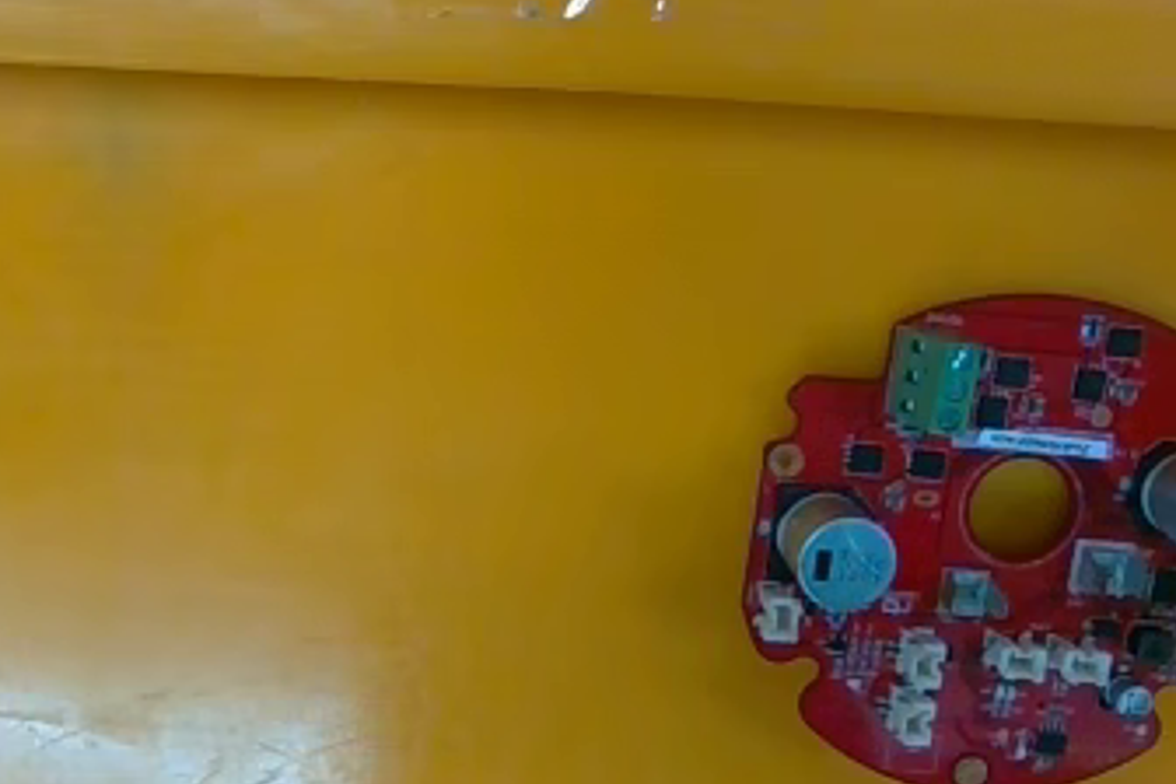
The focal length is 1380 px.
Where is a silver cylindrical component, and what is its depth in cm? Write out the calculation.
Location: (838, 558)
Edges: (790, 508), (879, 597)
Span in the image = sqrt((879 - 790)^2 + (597 - 508)^2) = 126 px
Real span: about 2.1 cm
Distance from the camera = focal length * real span / span in the image = 1380 * 2.1 / 126 = 23.0 cm
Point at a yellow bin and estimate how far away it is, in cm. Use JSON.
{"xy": [218, 138], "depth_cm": 22.9}
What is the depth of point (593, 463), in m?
0.25
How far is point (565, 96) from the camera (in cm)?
22.4
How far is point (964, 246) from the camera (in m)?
0.23
